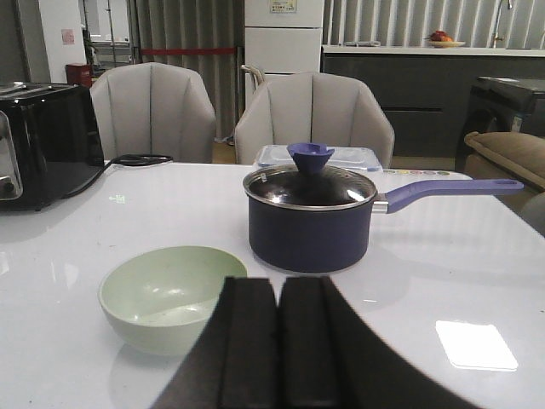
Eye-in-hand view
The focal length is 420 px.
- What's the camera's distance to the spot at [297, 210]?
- 47.2 centimeters
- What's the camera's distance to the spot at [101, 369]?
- 36.2 centimeters
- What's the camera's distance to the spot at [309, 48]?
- 303.7 centimeters
